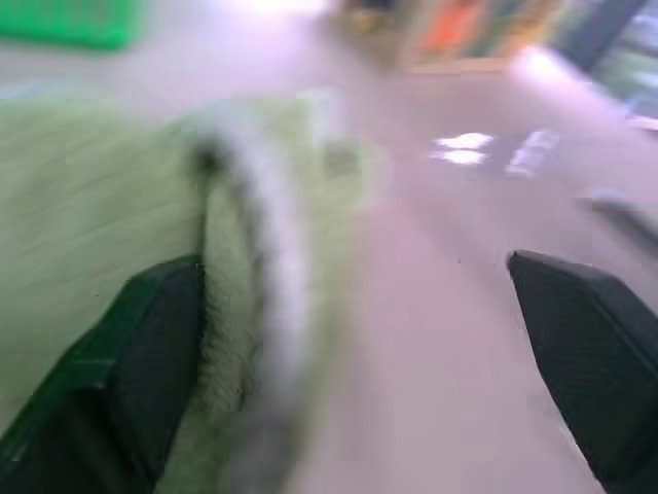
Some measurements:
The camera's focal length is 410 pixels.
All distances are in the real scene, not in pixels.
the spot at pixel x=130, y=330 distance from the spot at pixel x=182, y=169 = 49 mm
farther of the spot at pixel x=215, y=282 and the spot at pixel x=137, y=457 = the spot at pixel x=215, y=282
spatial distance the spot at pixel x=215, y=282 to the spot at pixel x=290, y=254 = 17 mm
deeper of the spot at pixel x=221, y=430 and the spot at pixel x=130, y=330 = the spot at pixel x=221, y=430
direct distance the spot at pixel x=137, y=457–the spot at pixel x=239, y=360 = 28 mm
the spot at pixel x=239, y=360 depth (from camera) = 87 mm
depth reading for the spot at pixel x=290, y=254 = 91 mm
